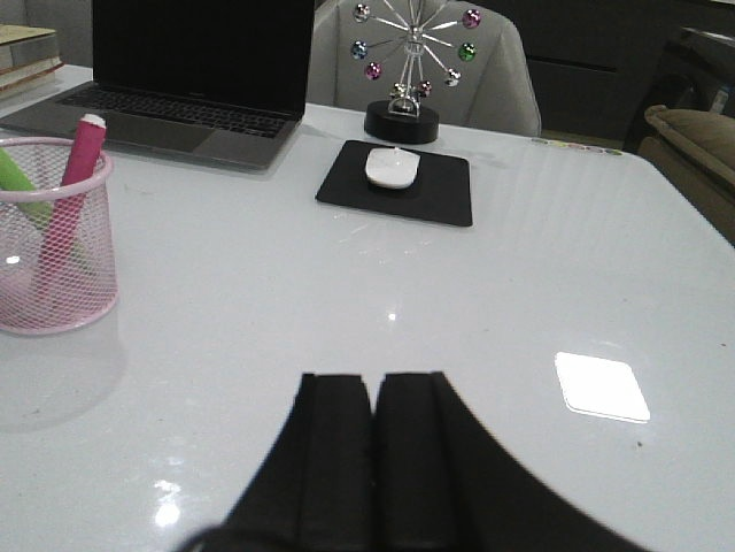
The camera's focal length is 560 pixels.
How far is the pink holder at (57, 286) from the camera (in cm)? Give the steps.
True size ≈ 12.6 cm
Edge pixels: (59, 138), (59, 331)
Size in the image = 331 - 138 = 193 px
Depth = focal length * true size / size in the image = 560 * 12.6 / 193 = 36.6 cm
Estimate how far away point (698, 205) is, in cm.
127.7
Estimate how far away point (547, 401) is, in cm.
36.1
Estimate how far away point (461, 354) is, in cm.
39.1
